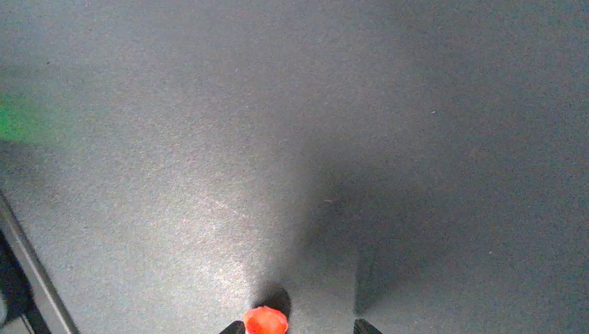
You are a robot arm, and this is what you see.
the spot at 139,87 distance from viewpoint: 12.4 cm
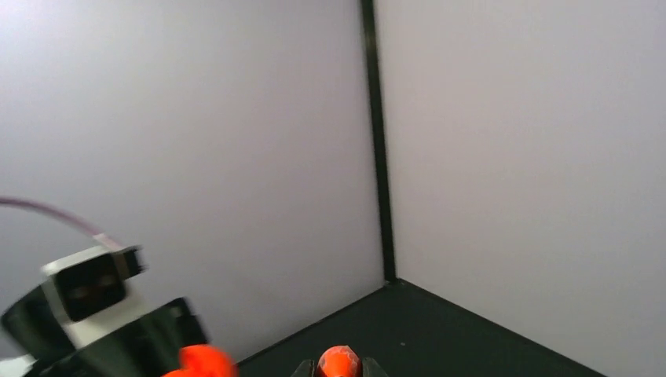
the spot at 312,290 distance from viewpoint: 89.4 cm
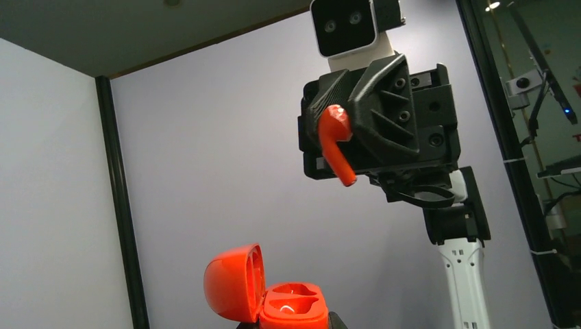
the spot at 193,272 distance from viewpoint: 83.0 cm
